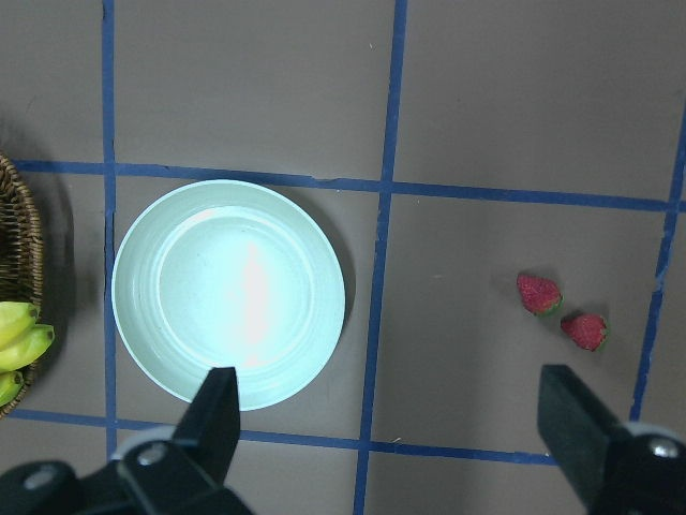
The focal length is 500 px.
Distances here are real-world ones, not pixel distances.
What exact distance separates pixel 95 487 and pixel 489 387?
1.304 ft

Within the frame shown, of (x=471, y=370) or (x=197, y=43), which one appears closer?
(x=197, y=43)

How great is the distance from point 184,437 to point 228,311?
0.337 m

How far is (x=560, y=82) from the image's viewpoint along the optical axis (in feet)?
1.316

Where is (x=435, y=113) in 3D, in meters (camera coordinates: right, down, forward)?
(0.069, -0.116, 0.409)

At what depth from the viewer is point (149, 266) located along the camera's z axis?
428 mm

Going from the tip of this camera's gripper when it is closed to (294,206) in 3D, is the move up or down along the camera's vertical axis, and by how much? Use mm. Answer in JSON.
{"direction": "up", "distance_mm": 78}

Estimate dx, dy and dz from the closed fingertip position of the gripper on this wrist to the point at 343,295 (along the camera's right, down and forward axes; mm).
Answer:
(-18, -6, 255)

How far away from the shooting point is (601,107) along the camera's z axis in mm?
403

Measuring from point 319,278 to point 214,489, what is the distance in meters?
0.341

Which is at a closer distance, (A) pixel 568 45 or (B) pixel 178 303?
(A) pixel 568 45

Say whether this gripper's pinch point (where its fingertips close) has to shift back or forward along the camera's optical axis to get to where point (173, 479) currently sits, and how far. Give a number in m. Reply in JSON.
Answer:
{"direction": "back", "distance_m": 0.068}

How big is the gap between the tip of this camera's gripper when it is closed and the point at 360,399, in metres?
0.309

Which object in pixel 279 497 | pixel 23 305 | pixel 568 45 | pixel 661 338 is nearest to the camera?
pixel 23 305

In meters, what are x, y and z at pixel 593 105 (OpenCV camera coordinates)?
(0.195, -0.121, 0.403)

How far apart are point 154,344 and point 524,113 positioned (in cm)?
36.8

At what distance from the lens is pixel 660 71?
0.396 meters

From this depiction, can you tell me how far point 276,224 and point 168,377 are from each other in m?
0.163

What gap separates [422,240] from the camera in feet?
1.402

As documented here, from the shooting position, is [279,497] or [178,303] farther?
[279,497]

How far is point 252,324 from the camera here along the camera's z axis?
44.0 centimetres

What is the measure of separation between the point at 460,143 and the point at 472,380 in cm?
20.7

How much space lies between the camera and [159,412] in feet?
1.527

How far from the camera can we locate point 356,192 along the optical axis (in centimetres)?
42.3

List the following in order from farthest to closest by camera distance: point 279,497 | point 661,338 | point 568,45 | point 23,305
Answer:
point 279,497 → point 661,338 → point 568,45 → point 23,305

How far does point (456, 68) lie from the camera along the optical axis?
1.320ft

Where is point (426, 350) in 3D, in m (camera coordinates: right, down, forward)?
(0.066, 0.084, 0.444)
